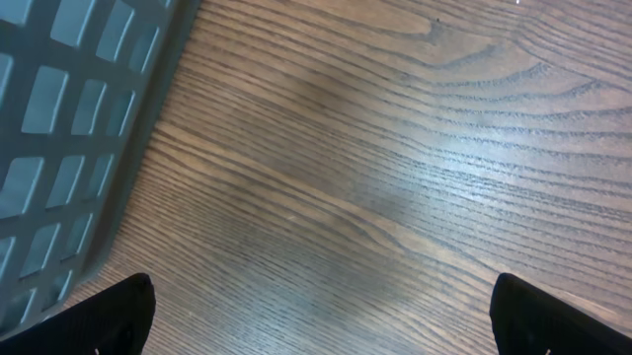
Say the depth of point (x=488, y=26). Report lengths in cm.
19.2 cm

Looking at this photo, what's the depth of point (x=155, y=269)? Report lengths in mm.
229 mm

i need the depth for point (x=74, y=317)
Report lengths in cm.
6.7 cm

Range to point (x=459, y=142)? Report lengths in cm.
19.7 cm

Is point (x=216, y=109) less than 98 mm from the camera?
No

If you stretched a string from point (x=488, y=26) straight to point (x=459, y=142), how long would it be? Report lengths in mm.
72 mm

